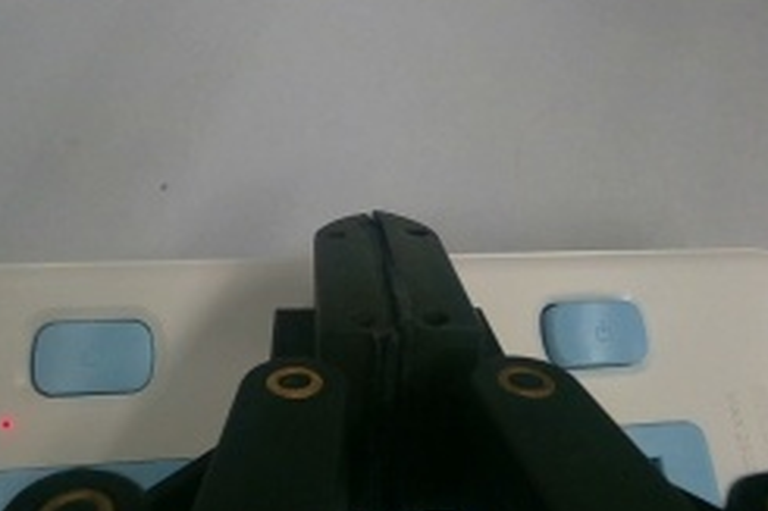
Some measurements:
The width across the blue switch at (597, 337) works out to 1.1 cm.
